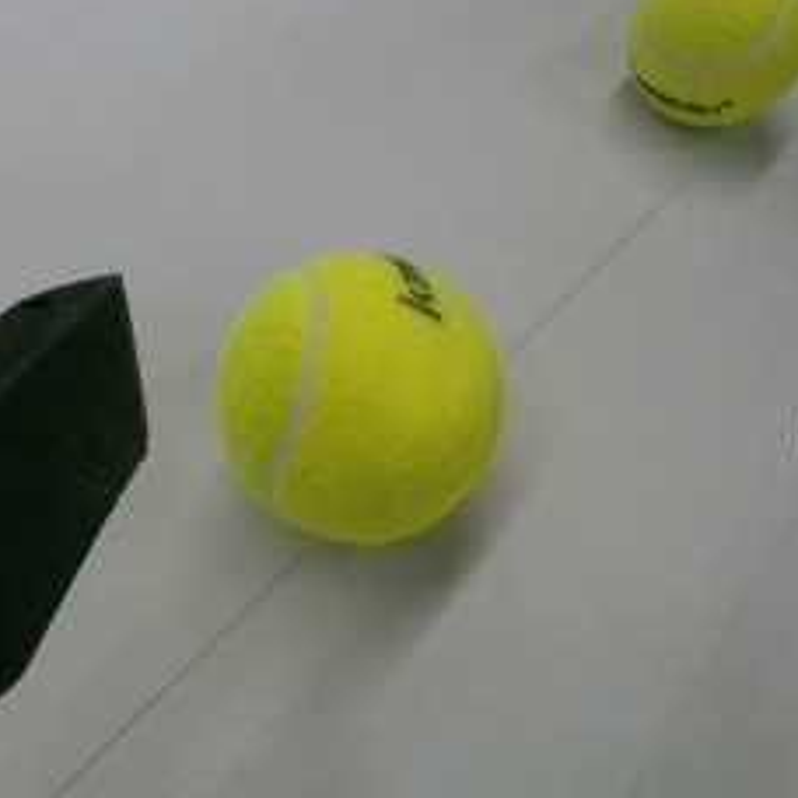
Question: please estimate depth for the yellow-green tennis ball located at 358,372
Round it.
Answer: 15 centimetres

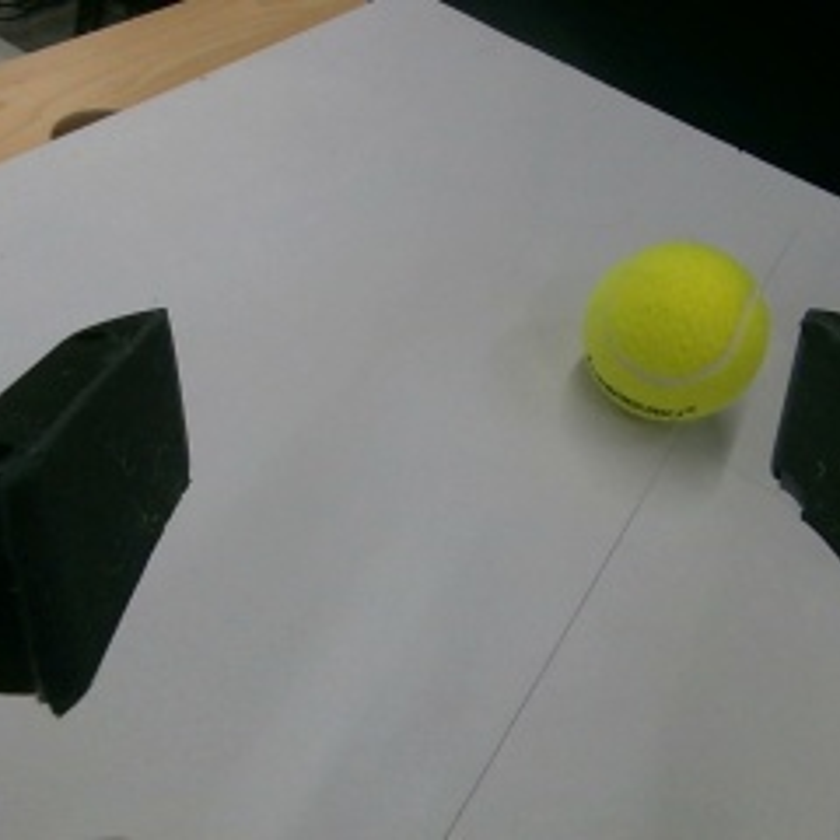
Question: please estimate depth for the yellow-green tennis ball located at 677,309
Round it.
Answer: 26 centimetres

